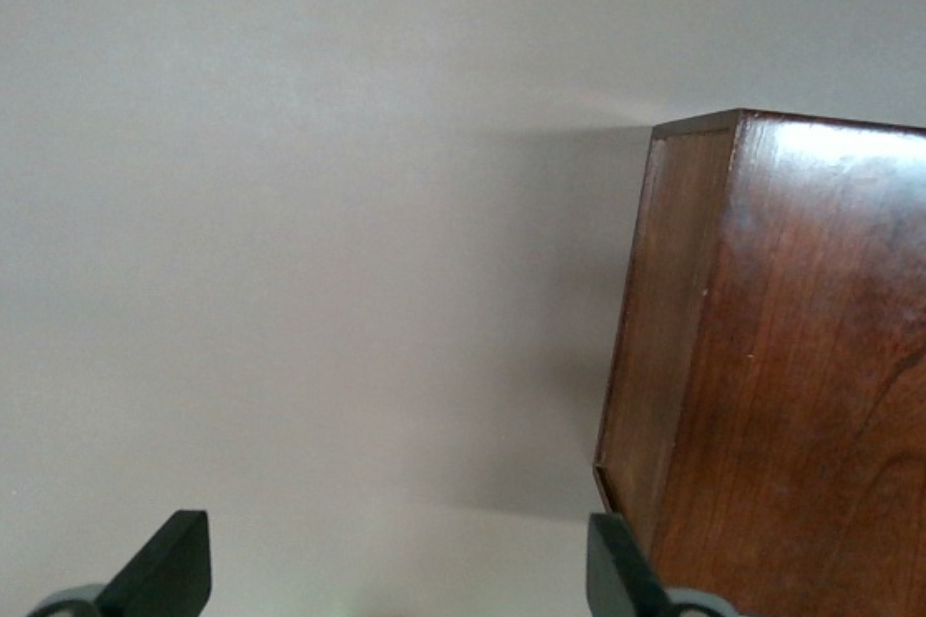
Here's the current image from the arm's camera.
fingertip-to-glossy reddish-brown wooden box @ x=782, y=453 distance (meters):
0.36
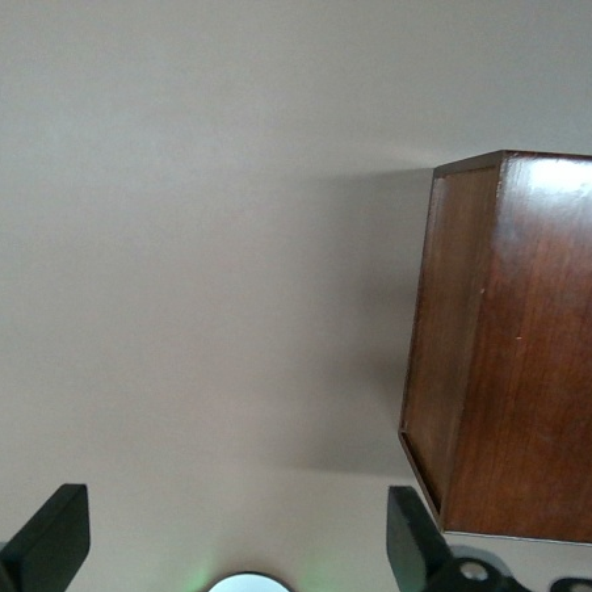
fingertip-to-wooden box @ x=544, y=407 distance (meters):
0.38
